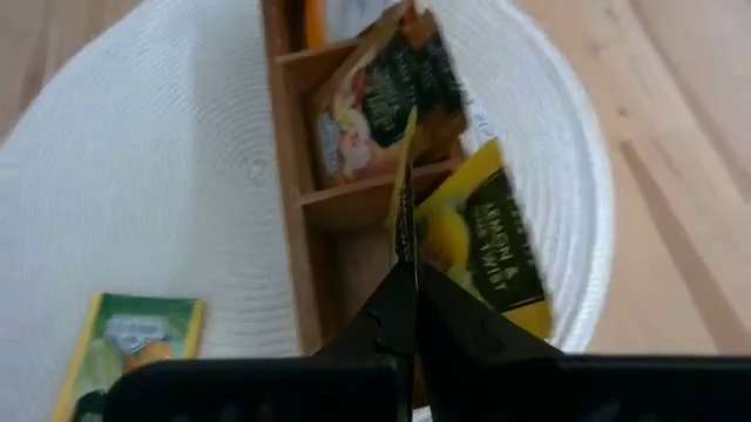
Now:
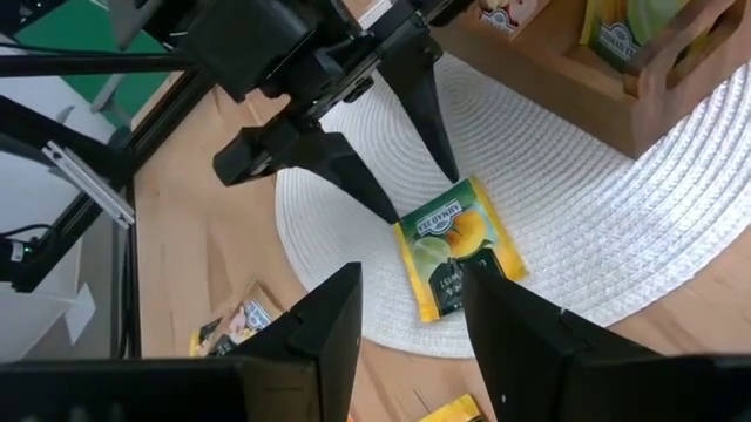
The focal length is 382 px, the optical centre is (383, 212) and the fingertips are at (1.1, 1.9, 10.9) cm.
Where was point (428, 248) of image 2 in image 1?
[100, 361]
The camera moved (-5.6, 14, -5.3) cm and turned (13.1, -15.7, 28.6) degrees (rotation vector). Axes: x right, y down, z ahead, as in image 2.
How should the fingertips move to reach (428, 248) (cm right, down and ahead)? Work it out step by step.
Same point in image 1: (100, 361)
Lens distortion: small
Without the rotation = (100, 361) rotated by (-13.1, 15.7, -28.6) degrees = (328, 544)
Parallax in y = 544 − 248 = 296 px
Pixels from centre = 544 − 212 = 332 px
Depth = (focal length × move down − pixels from centre × move ahead) ÷ parallax = (382 × 14 − 332 × (-5.3)) ÷ 296 = (5348 − (-1759.6)) ÷ 296 = 7107.6 ÷ 296 = 24.0 cm
Right of the camera = (x − centre x) × depth ÷ focal length = (428 − 383) × 24.0 ÷ 382 = 2.8 cm
Down from the camera = (y − centre y) × depth ÷ focal length = (248 − 212) × 24.0 ÷ 382 = 2.3 cm
Offset = (right, down, depth) − fingertips = (2.8, 2.3, 24.0) − (1.1, 1.9, 10.9) = (1.7, 0.4, 13.1) cm
Would closing now pinch that exact spot? no
